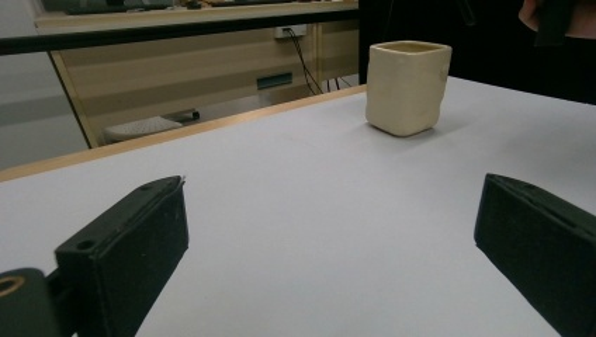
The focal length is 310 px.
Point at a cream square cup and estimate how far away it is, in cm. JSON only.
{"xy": [408, 86], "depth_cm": 36.7}
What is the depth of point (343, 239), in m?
0.246
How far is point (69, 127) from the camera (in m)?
1.208
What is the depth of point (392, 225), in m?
0.258
